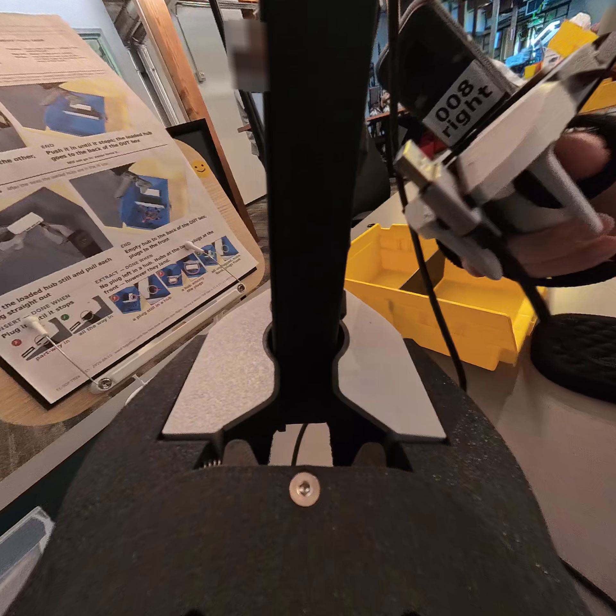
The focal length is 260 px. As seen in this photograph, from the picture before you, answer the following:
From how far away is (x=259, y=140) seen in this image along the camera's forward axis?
0.827 m

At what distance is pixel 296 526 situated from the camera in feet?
0.146

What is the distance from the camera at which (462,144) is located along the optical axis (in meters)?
0.155

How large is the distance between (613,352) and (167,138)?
0.600 metres

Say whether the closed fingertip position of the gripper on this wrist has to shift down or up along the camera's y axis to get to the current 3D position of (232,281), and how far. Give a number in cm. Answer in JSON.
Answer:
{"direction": "up", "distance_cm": 3.0}

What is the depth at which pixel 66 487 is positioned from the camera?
1.126 feet

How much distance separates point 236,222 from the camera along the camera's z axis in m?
0.402

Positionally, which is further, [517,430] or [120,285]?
[120,285]

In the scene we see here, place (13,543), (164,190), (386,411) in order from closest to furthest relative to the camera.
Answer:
1. (386,411)
2. (13,543)
3. (164,190)

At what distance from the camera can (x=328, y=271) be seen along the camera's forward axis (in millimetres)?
71

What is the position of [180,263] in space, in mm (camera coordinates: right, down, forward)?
(-169, -59, 343)

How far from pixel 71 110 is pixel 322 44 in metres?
0.419

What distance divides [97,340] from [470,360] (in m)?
0.444

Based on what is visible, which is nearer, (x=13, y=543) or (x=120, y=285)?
(x=13, y=543)

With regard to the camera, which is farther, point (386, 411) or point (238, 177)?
point (238, 177)

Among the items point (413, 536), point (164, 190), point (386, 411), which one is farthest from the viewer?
point (164, 190)

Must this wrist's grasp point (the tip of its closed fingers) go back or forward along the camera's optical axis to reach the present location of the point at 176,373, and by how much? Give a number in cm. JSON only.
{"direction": "back", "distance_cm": 6.6}

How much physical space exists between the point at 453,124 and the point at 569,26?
6.919ft

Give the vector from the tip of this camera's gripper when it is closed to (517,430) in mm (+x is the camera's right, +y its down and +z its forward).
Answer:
(218, 135, 123)

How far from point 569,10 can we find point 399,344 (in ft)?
25.745

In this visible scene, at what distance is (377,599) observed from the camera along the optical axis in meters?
0.038

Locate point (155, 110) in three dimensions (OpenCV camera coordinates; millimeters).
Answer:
(-2019, -2613, 3420)

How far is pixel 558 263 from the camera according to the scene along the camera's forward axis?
151 mm

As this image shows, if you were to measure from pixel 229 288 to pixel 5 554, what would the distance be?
1.009ft

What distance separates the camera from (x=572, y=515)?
0.209 metres

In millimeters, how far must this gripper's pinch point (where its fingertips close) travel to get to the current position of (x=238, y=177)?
5589

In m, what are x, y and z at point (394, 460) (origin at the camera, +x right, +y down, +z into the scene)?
(0.021, 0.038, 0.064)
